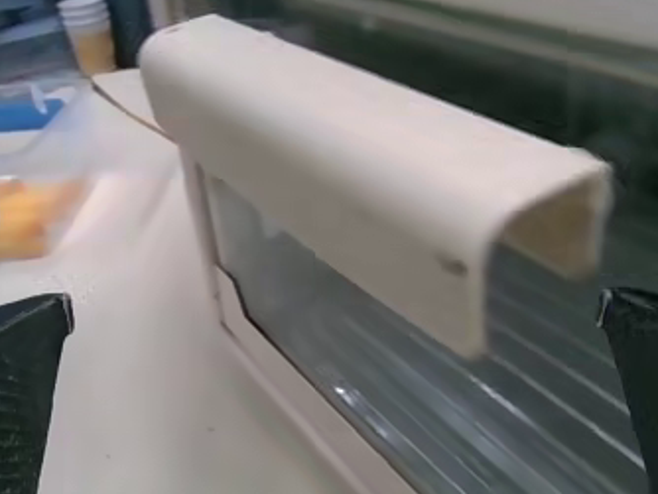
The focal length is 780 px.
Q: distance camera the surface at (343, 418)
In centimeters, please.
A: About 24.3 cm.
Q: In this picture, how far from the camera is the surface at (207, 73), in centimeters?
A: About 17.2 cm.
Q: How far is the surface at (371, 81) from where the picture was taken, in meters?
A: About 0.158 m.
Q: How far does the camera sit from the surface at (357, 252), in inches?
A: About 5.3 in.
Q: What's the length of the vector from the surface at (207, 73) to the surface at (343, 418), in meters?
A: About 0.120 m.
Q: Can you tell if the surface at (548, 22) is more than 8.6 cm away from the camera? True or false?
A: True.
